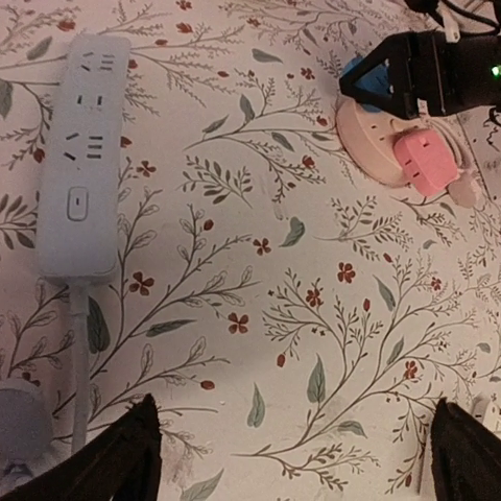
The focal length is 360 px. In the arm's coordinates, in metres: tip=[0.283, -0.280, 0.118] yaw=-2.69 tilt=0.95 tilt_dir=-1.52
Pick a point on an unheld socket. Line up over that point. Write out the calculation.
Unheld socket: at (366, 146)
Where the gripper would land: (203, 405)
Error right in the picture ≈ 0.118 m
Error up in the picture ≈ 0.206 m
Picture right, in the arm's axes = (cos(yaw), sin(yaw)) = (cos(-2.69), sin(-2.69)) = (-0.900, -0.436)
Picture up, in the arm's axes = (-sin(yaw), cos(yaw)) = (0.436, -0.900)
Move = error right * picture right + error up * picture up = 0.118 * (-0.900, -0.436) + 0.206 * (0.436, -0.900) = (-0.016, -0.237) m
New position = tip + move = (0.283, -0.280) + (-0.016, -0.237) = (0.267, -0.517) m
Distance to move = sqrt((-0.016)^2 + (-0.237)^2) = 0.238 m
Lined up before moving (within 0.02 m)? 0.238 >= 0.02, so no
